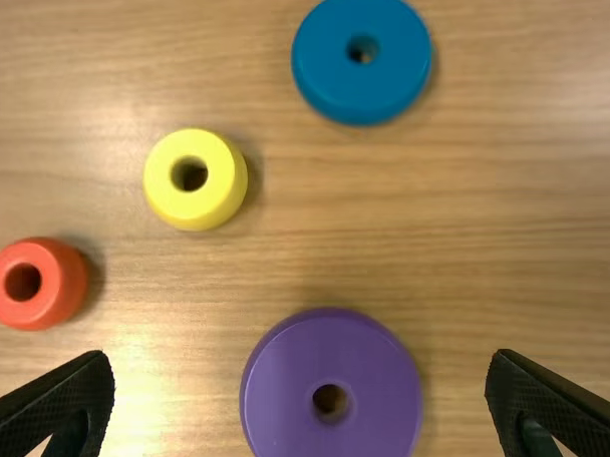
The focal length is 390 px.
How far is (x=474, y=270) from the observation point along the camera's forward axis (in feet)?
0.61

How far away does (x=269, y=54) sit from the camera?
0.679ft

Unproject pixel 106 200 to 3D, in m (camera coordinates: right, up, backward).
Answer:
(-0.102, 0.014, -0.198)

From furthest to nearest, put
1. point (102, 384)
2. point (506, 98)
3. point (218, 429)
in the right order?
point (506, 98)
point (218, 429)
point (102, 384)

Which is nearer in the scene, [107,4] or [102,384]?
[102,384]

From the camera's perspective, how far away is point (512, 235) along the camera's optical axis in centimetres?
18.8

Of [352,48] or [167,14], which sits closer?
[352,48]

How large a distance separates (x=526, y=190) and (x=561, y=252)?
33 mm

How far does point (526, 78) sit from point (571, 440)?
188mm

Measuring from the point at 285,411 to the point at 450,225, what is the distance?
0.11 m

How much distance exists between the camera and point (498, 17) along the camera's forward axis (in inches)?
8.10

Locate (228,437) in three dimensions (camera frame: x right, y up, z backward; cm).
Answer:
(-3.5, -9.7, -17.8)

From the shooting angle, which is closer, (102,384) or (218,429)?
(102,384)

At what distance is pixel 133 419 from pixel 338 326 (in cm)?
10.8

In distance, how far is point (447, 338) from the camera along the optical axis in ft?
0.59

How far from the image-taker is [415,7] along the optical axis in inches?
8.19

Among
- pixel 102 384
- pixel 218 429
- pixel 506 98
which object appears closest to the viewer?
pixel 102 384

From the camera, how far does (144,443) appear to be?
0.585 feet

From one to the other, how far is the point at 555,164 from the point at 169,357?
8.27 inches

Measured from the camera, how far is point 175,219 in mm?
176

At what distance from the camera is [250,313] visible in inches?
7.33

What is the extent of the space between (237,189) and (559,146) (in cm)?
15.9

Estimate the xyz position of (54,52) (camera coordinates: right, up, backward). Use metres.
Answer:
(-0.140, 0.098, -0.212)
